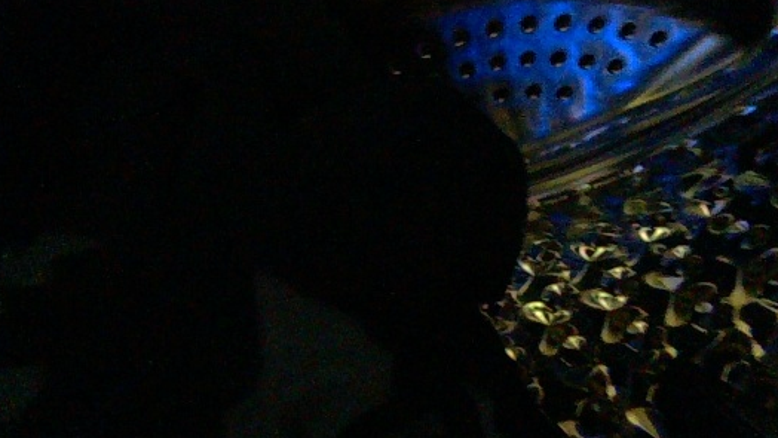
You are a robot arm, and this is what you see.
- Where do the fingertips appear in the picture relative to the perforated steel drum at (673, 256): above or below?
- In the picture, the fingertips are below the perforated steel drum at (673, 256).
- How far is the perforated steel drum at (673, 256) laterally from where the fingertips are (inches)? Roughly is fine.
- Centering the tool tip on the perforated steel drum at (673, 256) calls for a sideways translation of 6 inches right.
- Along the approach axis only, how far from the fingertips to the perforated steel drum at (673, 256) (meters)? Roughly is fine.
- Looking down the gripper's axis, the fingertips are behind the perforated steel drum at (673, 256) by 0.18 meters.
